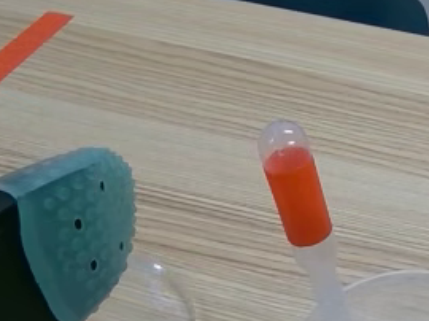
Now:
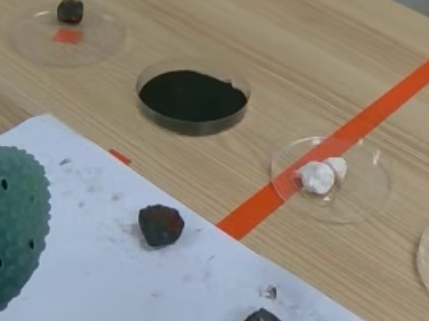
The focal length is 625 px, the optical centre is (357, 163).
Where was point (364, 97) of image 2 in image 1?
out of view
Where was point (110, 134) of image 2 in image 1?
out of view
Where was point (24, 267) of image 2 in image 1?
on the gripper
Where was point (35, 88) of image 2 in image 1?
out of view
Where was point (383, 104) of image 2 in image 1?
out of view
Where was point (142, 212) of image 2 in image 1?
out of view
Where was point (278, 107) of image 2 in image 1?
out of view
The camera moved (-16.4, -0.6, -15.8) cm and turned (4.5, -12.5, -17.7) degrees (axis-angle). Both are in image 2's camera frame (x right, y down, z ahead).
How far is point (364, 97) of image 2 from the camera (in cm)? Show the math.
Match in image 1: out of view, so can't triangulate
Depth by eye ≈ 55.5 cm
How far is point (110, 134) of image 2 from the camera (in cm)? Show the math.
Match in image 1: out of view, so can't triangulate
Depth by eye ≈ 45.7 cm
